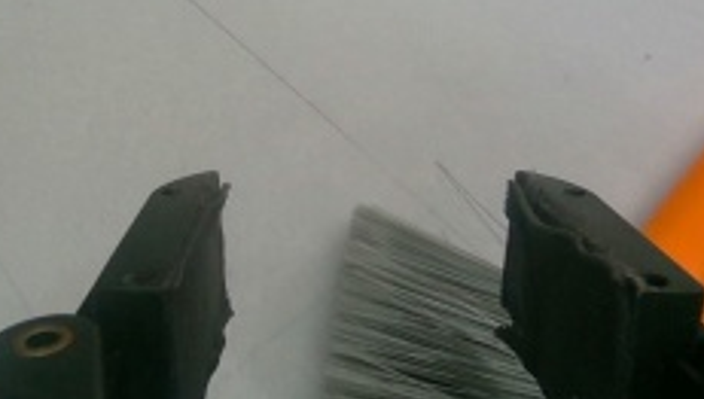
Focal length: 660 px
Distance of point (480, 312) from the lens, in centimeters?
about 15.6 cm

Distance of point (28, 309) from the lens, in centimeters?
about 15.6 cm

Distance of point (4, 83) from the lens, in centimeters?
about 19.5 cm

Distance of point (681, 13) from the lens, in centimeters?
about 20.7 cm

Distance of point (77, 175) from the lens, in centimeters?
about 17.7 cm

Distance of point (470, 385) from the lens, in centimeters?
about 14.7 cm

